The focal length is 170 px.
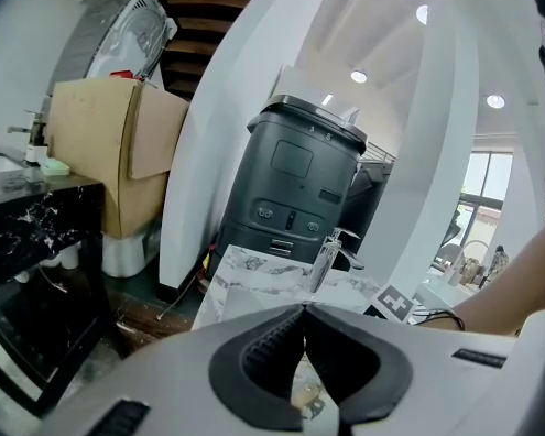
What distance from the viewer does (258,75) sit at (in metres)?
0.832

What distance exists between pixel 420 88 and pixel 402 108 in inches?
206.32

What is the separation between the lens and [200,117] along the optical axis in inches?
21.33

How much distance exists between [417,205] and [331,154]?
40.8 cm

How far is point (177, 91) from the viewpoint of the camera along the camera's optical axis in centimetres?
185.5

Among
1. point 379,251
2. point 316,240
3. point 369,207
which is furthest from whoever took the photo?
point 369,207

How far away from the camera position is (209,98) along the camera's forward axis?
525 mm

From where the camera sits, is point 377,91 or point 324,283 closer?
point 324,283

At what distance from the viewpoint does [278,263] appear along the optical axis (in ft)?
1.342

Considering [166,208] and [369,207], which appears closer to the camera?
[166,208]

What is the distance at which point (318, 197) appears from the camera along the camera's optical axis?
0.713m

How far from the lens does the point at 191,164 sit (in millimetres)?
583

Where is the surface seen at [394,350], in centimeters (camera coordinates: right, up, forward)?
(4.5, -5.2, 4.2)

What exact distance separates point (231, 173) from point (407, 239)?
3.706 ft

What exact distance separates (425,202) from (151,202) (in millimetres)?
951

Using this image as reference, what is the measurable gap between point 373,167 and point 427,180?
0.531 m

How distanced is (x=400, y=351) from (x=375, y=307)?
8.06 inches

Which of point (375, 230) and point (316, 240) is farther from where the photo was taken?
point (316, 240)

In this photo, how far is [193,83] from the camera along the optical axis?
1791mm

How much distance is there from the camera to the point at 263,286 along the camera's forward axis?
0.360 m

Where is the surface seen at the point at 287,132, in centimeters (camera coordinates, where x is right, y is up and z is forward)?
(5.5, 35.0, 63.9)

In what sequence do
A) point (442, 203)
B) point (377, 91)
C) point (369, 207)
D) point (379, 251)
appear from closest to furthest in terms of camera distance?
point (442, 203), point (379, 251), point (369, 207), point (377, 91)

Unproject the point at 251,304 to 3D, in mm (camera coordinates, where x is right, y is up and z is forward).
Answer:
(-50, -188, 342)
